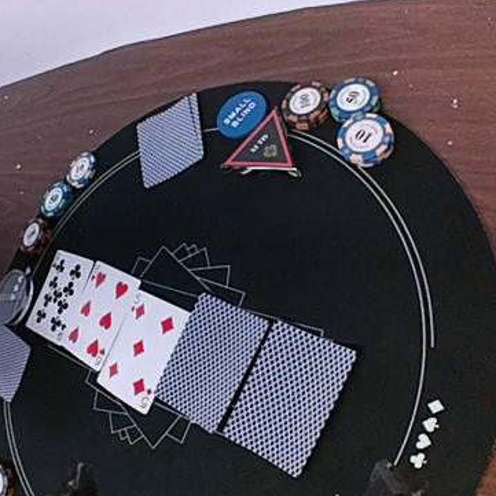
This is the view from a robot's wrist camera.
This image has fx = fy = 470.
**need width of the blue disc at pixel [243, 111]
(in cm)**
About 4.8cm

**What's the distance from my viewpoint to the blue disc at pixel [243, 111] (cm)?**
About 39.3cm

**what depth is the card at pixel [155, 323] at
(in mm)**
About 352mm

